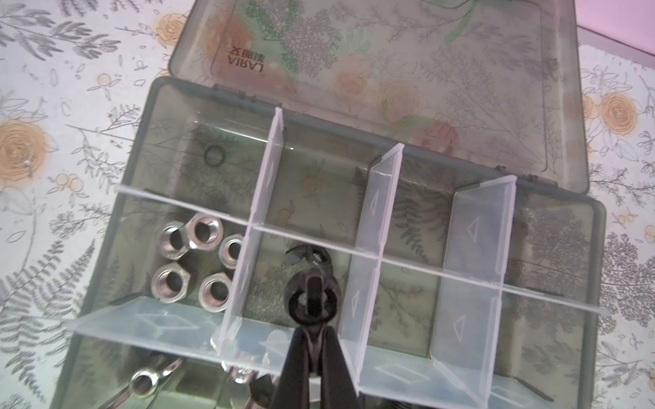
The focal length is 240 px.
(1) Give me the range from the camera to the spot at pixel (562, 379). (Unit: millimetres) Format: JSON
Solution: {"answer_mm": 170}
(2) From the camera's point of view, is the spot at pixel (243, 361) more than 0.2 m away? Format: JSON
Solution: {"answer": false}
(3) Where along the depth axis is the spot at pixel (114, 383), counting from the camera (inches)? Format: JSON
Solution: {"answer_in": 6.0}
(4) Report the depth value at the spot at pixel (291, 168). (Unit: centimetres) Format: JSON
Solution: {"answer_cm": 19.0}
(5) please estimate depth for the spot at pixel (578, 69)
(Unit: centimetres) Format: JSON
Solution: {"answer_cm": 21.1}
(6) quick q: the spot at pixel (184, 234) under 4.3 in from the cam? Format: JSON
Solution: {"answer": false}
